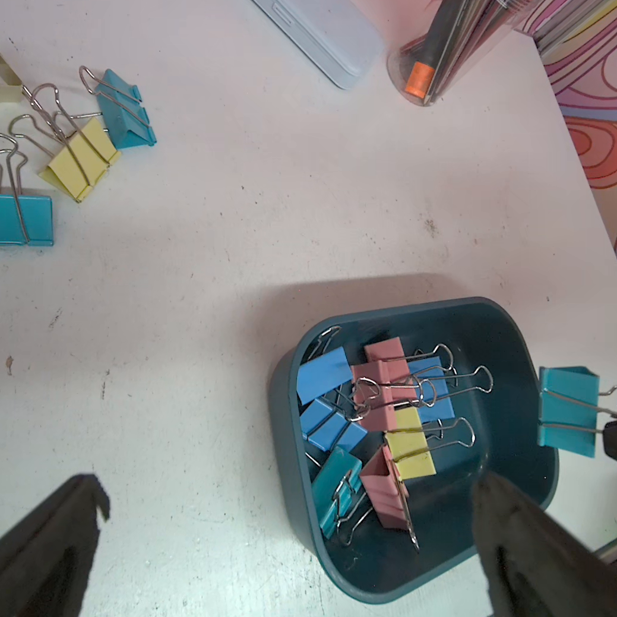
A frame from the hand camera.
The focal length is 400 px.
[INFO] the teal binder clip located at column 121, row 100 horizontal offset from tool tip: 12.7 centimeters left
[INFO] the teal binder clip located at column 121, row 100 height off gripper centerline, wrist view: 6.1 centimeters up
[INFO] tool tip to the teal binder clip located at column 121, row 100 along axis: 27.4 centimeters
